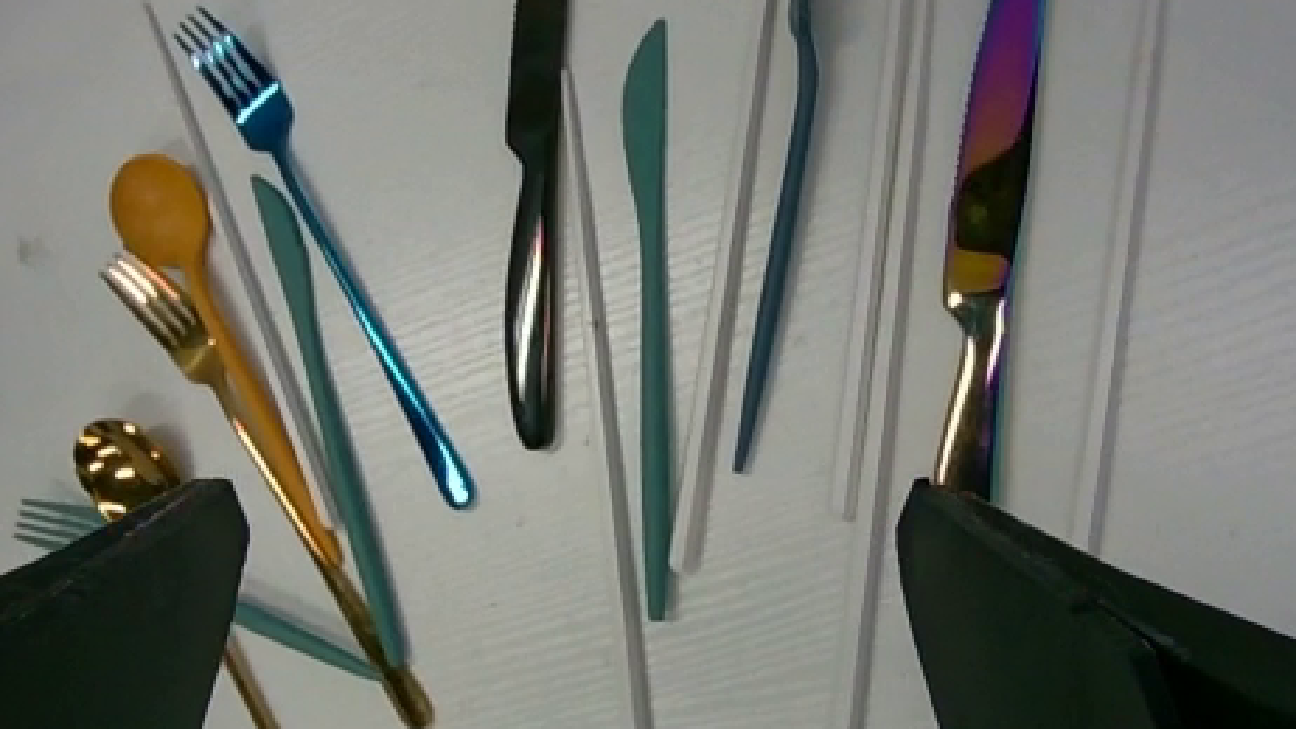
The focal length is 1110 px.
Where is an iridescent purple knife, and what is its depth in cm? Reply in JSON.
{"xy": [1005, 82], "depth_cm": 30.5}
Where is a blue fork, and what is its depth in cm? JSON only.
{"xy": [239, 77], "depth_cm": 41.7}
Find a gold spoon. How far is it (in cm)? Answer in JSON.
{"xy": [119, 466], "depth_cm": 41.0}
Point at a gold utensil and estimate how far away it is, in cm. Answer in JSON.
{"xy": [152, 298], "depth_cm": 42.6}
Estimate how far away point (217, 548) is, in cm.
14.2
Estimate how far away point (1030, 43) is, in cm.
30.3
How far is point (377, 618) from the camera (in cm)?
37.7
